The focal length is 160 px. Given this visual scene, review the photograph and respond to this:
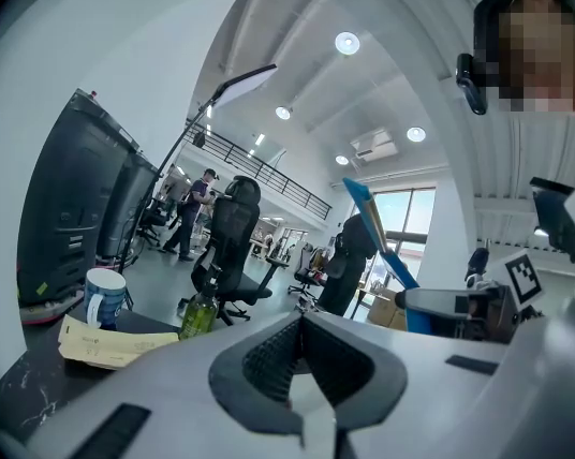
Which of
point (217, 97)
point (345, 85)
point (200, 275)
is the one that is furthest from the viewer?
point (345, 85)

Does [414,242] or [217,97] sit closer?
[217,97]

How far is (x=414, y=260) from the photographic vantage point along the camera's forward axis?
395.5cm

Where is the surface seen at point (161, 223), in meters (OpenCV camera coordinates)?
(-2.150, -0.103, 2.419)

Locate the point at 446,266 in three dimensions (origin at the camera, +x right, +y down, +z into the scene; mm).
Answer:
(3979, 939, 2939)

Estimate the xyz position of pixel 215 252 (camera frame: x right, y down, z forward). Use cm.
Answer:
(-49.0, 15.5, 105.2)

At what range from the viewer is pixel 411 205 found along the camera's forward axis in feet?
15.00

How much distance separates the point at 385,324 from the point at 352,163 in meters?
5.81

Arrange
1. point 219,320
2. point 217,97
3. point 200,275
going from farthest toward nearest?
point 219,320, point 200,275, point 217,97

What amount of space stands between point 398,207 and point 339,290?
17.843 feet

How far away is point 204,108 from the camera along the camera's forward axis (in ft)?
2.29

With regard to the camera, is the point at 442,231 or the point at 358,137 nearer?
the point at 442,231

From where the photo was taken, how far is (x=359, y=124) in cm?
473.9

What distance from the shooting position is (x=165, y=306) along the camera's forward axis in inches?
45.65

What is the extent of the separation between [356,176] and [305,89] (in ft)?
12.70

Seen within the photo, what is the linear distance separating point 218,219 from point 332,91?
18.766 feet

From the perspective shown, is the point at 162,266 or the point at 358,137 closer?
the point at 162,266

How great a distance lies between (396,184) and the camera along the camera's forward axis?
490.7 centimetres

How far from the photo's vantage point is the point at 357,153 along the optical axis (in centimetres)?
496.1

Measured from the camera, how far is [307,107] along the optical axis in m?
5.04

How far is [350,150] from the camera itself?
19.004 ft

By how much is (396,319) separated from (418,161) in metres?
4.68

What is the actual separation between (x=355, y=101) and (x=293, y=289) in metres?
5.82
